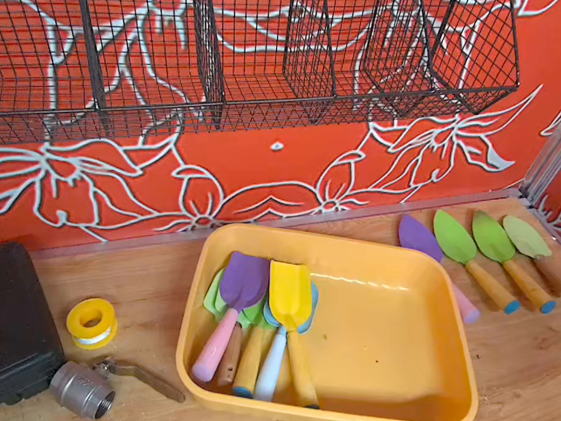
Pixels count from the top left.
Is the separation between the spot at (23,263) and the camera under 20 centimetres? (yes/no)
no
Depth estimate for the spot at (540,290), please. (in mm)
Close to 674 millimetres.
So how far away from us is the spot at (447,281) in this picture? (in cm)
Maybe 60.5 centimetres.
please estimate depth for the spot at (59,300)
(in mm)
Close to 577 millimetres.
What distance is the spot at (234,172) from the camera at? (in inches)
Maybe 26.5 inches.
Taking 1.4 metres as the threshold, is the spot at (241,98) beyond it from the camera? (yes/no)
no
